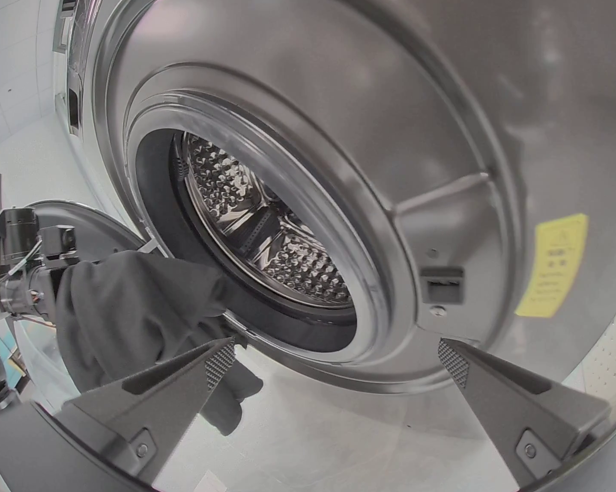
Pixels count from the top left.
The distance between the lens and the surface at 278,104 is 81 millimeters.
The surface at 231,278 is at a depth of 373 millimeters.
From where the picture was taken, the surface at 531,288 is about 63 millimeters away.
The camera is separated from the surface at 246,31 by 62 millimeters.
